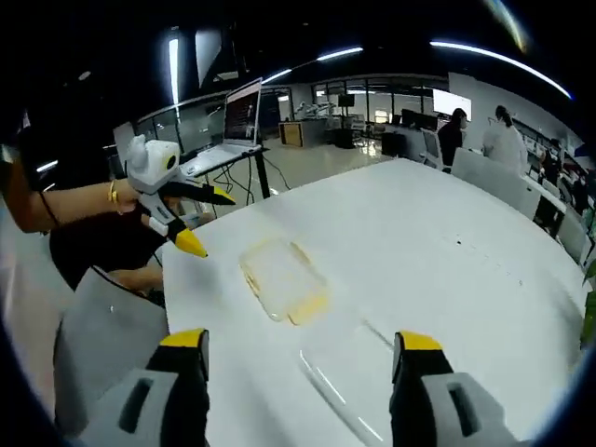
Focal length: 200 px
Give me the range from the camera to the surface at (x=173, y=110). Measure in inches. 143.4 in
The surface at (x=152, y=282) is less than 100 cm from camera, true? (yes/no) yes
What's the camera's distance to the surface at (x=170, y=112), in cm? 362.4 cm
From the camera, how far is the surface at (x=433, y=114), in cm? 319.5 cm
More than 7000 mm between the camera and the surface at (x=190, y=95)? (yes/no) no
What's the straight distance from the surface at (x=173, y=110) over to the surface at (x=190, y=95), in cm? 60.7 cm
